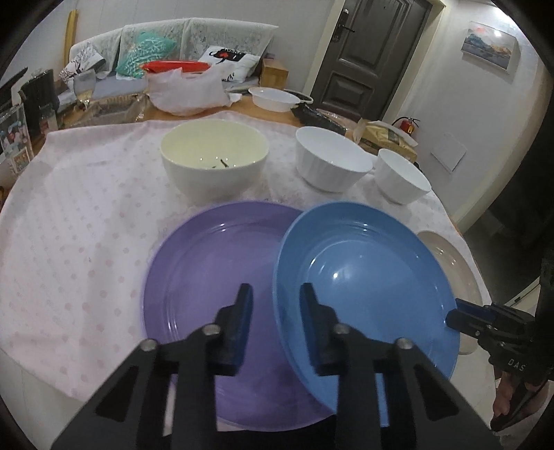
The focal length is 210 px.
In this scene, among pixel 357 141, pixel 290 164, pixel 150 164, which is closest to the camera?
pixel 150 164

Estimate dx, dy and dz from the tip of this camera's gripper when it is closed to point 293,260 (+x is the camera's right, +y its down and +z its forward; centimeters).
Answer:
(1.3, -1.6, 2.5)

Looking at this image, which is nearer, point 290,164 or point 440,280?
point 440,280

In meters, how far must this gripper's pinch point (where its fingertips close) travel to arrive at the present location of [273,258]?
0.068

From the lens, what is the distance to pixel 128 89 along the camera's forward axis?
75.8 centimetres

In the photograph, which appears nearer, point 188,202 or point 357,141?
point 188,202

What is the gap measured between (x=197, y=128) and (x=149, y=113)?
255 millimetres

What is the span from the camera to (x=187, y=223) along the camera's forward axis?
0.168m

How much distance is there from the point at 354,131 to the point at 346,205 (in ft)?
1.397

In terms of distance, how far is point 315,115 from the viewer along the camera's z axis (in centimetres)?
43.2

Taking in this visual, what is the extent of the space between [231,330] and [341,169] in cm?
21.6

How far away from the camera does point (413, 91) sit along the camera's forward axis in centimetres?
138.9

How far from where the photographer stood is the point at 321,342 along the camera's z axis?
73 millimetres

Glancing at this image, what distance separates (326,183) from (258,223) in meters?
0.116

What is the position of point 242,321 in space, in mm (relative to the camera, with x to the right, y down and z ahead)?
(-14, 38, 85)

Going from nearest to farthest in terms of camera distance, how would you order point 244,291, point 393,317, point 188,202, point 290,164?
point 244,291
point 393,317
point 188,202
point 290,164

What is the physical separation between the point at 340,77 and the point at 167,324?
7.235 ft

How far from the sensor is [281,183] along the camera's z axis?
0.274 metres

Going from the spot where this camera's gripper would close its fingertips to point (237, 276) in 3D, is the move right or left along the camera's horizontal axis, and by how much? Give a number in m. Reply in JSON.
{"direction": "left", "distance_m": 0.033}

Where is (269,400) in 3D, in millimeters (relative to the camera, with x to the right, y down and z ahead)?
(-5, 120, 119)

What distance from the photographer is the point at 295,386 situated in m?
0.130

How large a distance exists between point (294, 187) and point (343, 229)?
0.345 feet

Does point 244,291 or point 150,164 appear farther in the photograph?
point 150,164

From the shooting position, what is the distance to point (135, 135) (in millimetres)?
275

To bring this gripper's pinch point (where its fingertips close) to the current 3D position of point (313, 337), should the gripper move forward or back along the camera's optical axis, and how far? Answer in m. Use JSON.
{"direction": "back", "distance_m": 0.052}

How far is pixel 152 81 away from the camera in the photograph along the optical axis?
0.291 m

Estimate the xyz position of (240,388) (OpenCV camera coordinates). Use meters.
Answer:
(-0.026, 0.109, 0.120)
